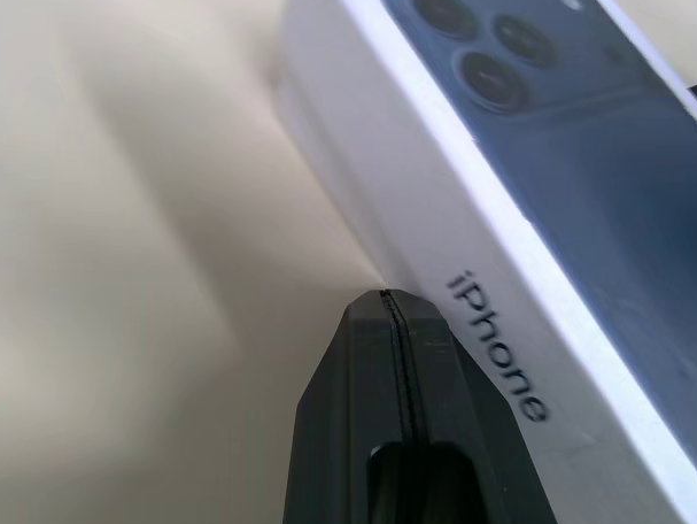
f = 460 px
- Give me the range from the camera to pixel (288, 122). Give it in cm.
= 11.5
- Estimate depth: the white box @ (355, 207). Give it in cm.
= 10.4
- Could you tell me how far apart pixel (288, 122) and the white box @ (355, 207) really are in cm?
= 3.0
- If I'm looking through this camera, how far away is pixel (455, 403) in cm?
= 6.2
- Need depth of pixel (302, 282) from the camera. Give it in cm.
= 10.4
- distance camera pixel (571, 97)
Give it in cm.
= 9.7
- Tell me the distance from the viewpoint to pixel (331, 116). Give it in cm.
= 9.8
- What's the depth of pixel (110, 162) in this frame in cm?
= 10.1
